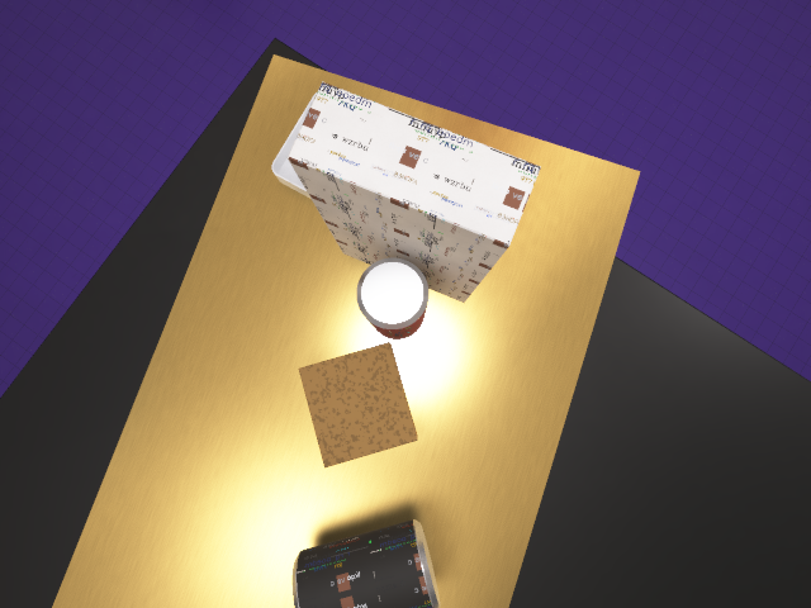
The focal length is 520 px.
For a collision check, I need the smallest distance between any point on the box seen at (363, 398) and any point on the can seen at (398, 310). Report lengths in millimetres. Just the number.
5
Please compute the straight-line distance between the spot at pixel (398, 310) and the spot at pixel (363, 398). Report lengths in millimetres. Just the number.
120
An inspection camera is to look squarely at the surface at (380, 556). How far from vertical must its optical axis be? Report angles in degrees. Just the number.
42
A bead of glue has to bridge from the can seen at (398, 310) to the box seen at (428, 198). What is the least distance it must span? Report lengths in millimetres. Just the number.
7
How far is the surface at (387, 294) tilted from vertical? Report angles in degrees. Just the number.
90
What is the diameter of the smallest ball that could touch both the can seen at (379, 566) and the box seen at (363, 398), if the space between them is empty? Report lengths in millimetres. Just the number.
63
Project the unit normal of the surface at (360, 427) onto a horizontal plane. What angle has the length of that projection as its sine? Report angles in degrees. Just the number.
0
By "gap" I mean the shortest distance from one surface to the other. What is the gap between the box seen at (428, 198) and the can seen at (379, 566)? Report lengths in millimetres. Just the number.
200
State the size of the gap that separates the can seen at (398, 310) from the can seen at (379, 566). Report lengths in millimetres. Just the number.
159
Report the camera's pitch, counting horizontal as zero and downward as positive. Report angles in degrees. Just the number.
83
